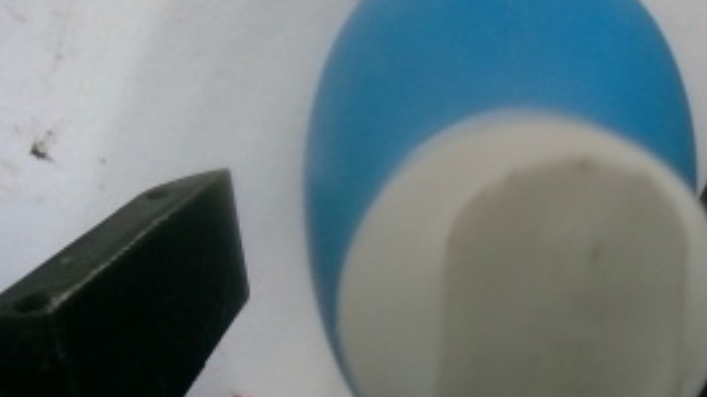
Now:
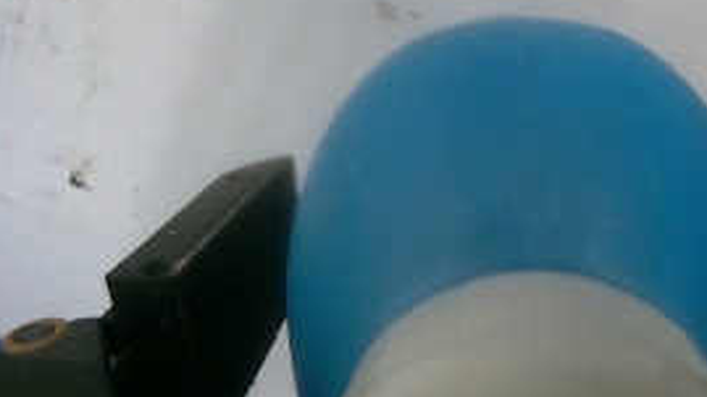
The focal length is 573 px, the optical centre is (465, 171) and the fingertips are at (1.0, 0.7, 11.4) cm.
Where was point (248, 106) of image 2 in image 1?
[217, 79]
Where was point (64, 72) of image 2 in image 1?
[28, 41]
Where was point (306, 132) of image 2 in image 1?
[277, 103]
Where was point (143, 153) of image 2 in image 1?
[109, 124]
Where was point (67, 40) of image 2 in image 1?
[32, 9]
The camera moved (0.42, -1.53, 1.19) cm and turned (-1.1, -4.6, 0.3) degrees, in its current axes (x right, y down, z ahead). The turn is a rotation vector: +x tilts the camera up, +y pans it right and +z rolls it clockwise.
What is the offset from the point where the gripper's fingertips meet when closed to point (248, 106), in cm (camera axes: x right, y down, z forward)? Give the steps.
Match in image 1: (217, 79)
Lens distortion: small
Without the rotation = (217, 79) rotated by (1.1, 4.6, -0.3) degrees = (269, 72)
Parallax in y = 72 − 106 = -34 px
Pixels from centre = 72 − 171 = -99 px
Depth = (focal length × move down − pixels from centre × move ahead) ÷ parallax = (573 × (-1.53) − (-99) × 1.19) ÷ (-34) = (-876.69 − (-117.81)) ÷ (-34) = -758.88 ÷ (-34) = 22.3 cm
Right of the camera = (x − centre x) × depth ÷ focal length = (248 − 465) × 22.3 ÷ 573 = -8.4 cm
Down from the camera = (y − centre y) × depth ÷ focal length = (106 − 171) × 22.3 ÷ 573 = -2.5 cm
Offset = (right, down, depth) − fingertips = (-8.4, -2.5, 22.3) − (1.0, 0.7, 11.4) = (-9.4, -3.2, 10.9) cm
Between the fingers? no
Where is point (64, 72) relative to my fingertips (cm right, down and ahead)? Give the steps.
Match in image 1: (28, 41)
Lens distortion: small
Without the rotation = (28, 41) rotated by (1.1, 4.6, -0.3) degrees = (94, 39)
Parallax in y = 39 − 72 = -33 px
Pixels from centre = 39 − 171 = -132 px
Depth = (focal length × move down − pixels from centre × move ahead) ÷ parallax = (573 × (-1.53) − (-132) × 1.19) ÷ (-33) = (-876.69 − (-157.08)) ÷ (-33) = -719.61 ÷ (-33) = 21.8 cm
Right of the camera ≈ -15.5 cm
Down from the camera ≈ -3.8 cm
Offset = (right, down, depth) − fingertips = (-15.5, -3.8, 21.8) − (1.0, 0.7, 11.4) = (-16.5, -4.5, 10.4) cm
Between the fingers? no
